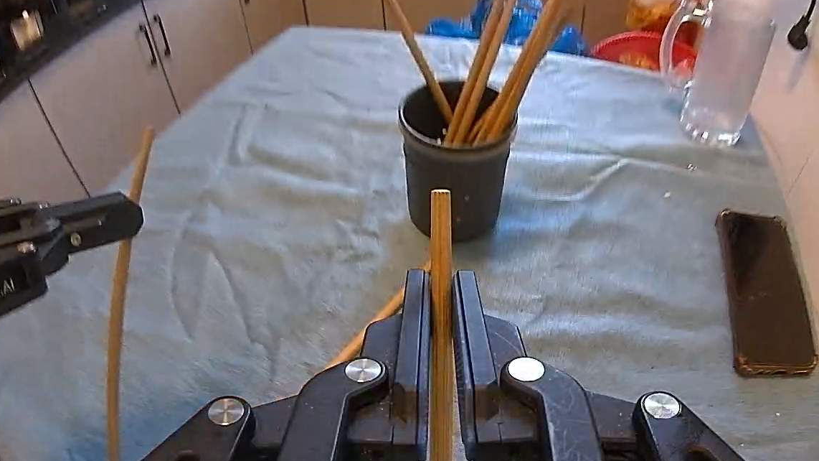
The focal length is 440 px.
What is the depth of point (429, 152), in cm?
28.4
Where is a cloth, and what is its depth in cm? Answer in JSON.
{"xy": [279, 234], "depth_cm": 35.0}
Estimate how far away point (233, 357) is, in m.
0.263
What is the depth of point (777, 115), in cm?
56.9
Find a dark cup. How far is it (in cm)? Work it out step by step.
Location: (470, 175)
Endpoints: (404, 157), (504, 177)
Apparent size = sqrt((504 - 404)**2 + (177 - 157)**2) = 102 px
True size ~ 7.1 cm
Distance from the camera = focal length * true size / apparent size = 440 * 7.1 / 102 = 30.6 cm
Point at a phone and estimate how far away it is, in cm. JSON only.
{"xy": [772, 337], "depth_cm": 23.9}
